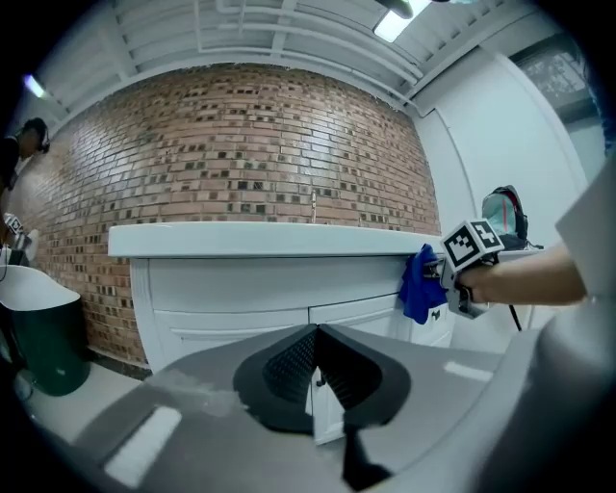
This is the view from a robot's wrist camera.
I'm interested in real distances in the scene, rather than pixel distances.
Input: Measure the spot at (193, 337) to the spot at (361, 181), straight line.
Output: The distance of the spot at (193, 337) from the spot at (361, 181) is about 1073 millimeters.
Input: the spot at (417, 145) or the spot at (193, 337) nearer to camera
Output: Between the spot at (193, 337) and the spot at (417, 145), the nearer to the camera turns out to be the spot at (193, 337).
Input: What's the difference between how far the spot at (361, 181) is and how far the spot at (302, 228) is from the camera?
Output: The front-to-back separation from the spot at (302, 228) back to the spot at (361, 181) is 683 millimeters.
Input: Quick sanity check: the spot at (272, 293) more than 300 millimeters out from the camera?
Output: No.
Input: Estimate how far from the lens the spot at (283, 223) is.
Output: The camera depth at the spot at (283, 223) is 205 millimeters.
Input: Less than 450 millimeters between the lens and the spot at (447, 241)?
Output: Yes.
